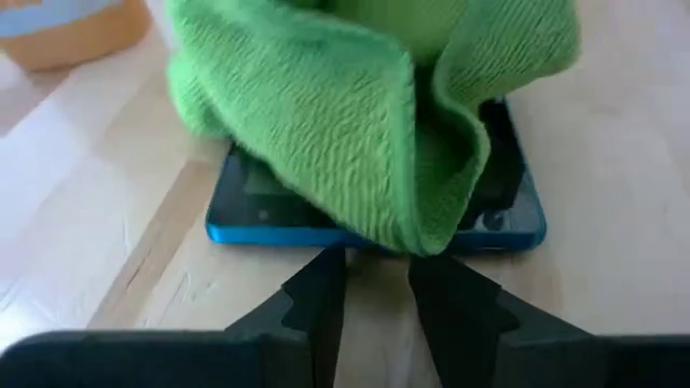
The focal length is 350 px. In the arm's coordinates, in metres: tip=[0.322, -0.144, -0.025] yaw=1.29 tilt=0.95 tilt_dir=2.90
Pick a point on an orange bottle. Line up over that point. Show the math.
Orange bottle: pixel (87, 37)
Going straight down, the gripper lands at: (380, 258)
Gap right in the picture ≈ -0.138 m
Gap up in the picture ≈ 0.115 m
Picture right, in the arm's axes = (cos(yaw), sin(yaw)) = (cos(1.29), sin(1.29)) = (0.277, 0.961)
Picture up, in the arm's axes = (-sin(yaw), cos(yaw)) = (-0.961, 0.277)
Move = gap right · picture right + gap up · picture up = -0.138 · (0.277, 0.961) + 0.115 · (-0.961, 0.277) = (-0.149, -0.101) m
Goal = tip + move = (0.322, -0.144) + (-0.149, -0.101) = (0.173, -0.245) m
Distance to move = √((-0.149)² + (-0.101)²) = 0.180 m
Lined up before the move (within 0.02 m)? 0.180 ≥ 0.02, so no
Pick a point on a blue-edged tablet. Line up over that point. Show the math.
Blue-edged tablet: pixel (260, 215)
Going straight down, the gripper lands at: (380, 258)
Gap right in the picture ≈ -0.036 m
Gap up in the picture ≈ 0.008 m
Picture right, in the arm's axes = (cos(yaw), sin(yaw)) = (cos(1.29), sin(1.29)) = (0.277, 0.961)
Picture up, in the arm's axes = (-sin(yaw), cos(yaw)) = (-0.961, 0.277)
Move = gap right · picture right + gap up · picture up = -0.036 · (0.277, 0.961) + 0.008 · (-0.961, 0.277) = (-0.018, -0.032) m
Goal = tip + move = (0.322, -0.144) + (-0.018, -0.032) = (0.304, -0.176) m
Distance to move = √((-0.018)² + (-0.032)²) = 0.037 m
Lined up before the move (within 0.02 m)? 0.037 ≥ 0.02, so no
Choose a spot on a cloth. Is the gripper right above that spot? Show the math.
Cloth: pixel (291, 70)
Going straight down, the gripper lands at: (380, 258)
Gap right in the picture ≈ -0.020 m
Gap up in the picture ≈ 0.021 m
Picture right, in the arm's axes = (cos(yaw), sin(yaw)) = (cos(1.29), sin(1.29)) = (0.277, 0.961)
Picture up, in the arm's axes = (-sin(yaw), cos(yaw)) = (-0.961, 0.277)
Move = gap right · picture right + gap up · picture up = -0.020 · (0.277, 0.961) + 0.021 · (-0.961, 0.277) = (-0.026, -0.013) m
Goal = tip + move = (0.322, -0.144) + (-0.026, -0.013) = (0.296, -0.157) m
Distance to move = √((-0.026)² + (-0.013)²) = 0.029 m
Lined up (within 0.02 m)? 0.029 ≥ 0.02, so no
